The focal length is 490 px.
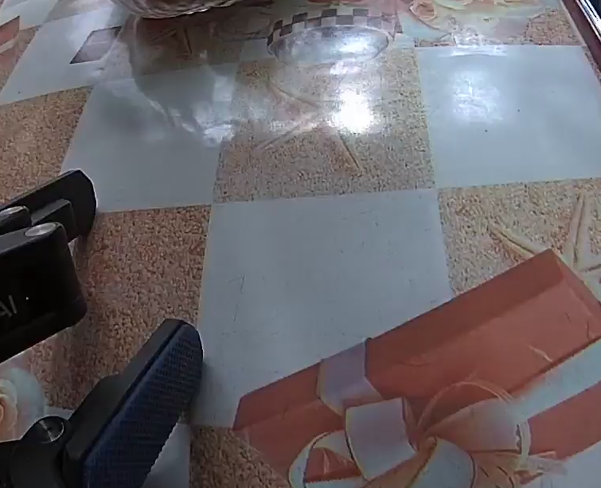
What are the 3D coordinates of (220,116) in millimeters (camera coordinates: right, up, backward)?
(-28, 43, -163)

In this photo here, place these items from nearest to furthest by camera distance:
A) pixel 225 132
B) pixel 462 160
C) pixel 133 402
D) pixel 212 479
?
pixel 133 402, pixel 212 479, pixel 462 160, pixel 225 132

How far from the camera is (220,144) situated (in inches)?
6.17

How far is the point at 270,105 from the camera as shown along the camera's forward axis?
161mm

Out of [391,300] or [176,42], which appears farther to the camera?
[176,42]

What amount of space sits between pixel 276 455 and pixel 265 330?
3.2 cm

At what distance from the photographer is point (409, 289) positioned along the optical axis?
121 mm

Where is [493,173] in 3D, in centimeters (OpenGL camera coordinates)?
(5.6, 2.0, -13.3)

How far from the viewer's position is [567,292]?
0.11 meters

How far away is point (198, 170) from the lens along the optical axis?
0.15 metres

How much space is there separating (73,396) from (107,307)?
1.10 inches

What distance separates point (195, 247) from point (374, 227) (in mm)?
51

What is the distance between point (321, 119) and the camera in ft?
0.51

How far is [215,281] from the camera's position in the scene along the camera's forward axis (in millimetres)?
133

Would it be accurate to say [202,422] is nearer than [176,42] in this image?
Yes

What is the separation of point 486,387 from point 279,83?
0.394 feet

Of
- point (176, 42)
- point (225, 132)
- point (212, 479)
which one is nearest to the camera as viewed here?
point (212, 479)

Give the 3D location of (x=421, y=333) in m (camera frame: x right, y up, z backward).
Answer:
(0.029, -0.022, -0.115)

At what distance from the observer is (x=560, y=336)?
0.349ft

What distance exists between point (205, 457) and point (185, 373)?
0.84 inches

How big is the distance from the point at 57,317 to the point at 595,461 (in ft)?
0.40

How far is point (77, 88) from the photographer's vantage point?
0.19m

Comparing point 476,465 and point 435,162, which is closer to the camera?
point 476,465
